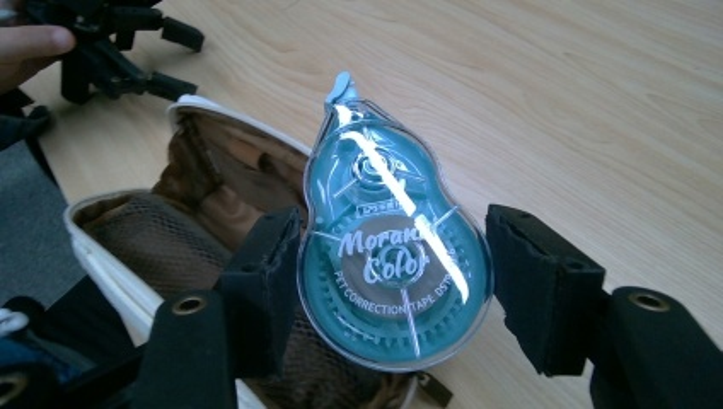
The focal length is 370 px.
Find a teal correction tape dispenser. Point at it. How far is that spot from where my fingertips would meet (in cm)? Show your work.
Where the fingertips would meet: pixel (390, 225), depth ≈ 11.2 cm
Teal correction tape dispenser: pixel (394, 263), depth ≈ 7.7 cm
Ahead = object depth − fingertip depth = 7.7 − 11.2 = -3.5 cm
Right of the fingertips ≈ -0.2 cm
Down from the fingertips ≈ 0.6 cm
Distance = √(ahead² + right² + down²) = √((-3.5)² + (-0.2)² + 0.6²) = 3.6 cm
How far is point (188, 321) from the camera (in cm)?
6.1
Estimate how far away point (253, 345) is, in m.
0.07
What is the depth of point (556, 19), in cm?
35.3
